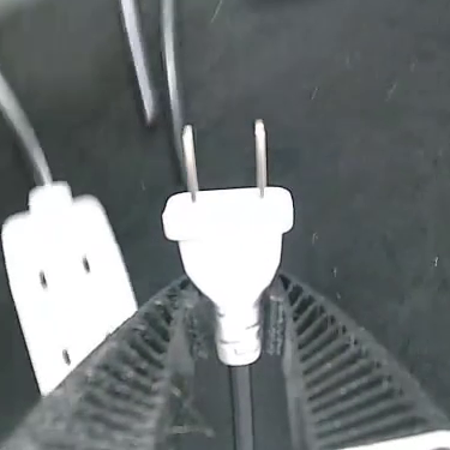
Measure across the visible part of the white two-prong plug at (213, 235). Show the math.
Physical size ≈ 2.5 cm
Opposite edges: (164, 223), (280, 252)
Apparent size = √((280 − 164)² + (252 − 223)²) = 120 px
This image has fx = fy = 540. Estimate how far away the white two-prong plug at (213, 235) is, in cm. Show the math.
Distance from the camera = focal length × physical size ÷ apparent size = 540 × 2.5 ÷ 120 = 11.2 cm
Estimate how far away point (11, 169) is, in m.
0.171
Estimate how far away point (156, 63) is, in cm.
18.3
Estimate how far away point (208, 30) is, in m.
0.188
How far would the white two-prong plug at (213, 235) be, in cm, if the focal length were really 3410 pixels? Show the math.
Distance from the camera = focal length × physical size ÷ apparent size = 3410 × 2.5 ÷ 120 = 71.0 cm
